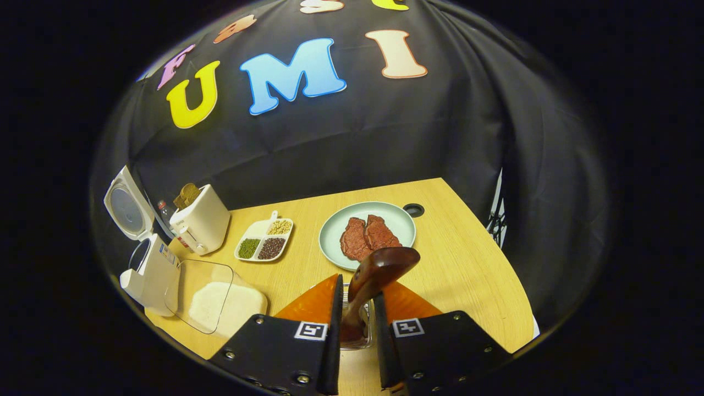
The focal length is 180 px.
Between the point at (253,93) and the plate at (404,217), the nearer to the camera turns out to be the plate at (404,217).
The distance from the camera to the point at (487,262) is 23 centimetres.
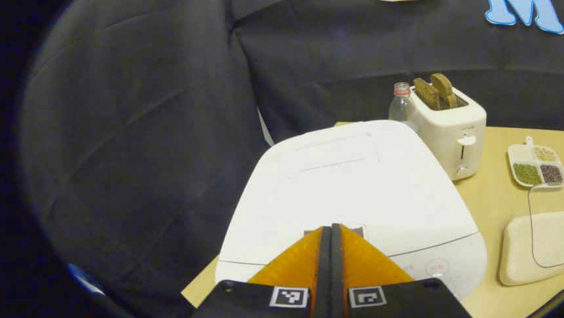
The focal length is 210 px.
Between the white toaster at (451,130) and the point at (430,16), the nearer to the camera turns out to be the white toaster at (451,130).
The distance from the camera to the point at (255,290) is 8 centimetres.
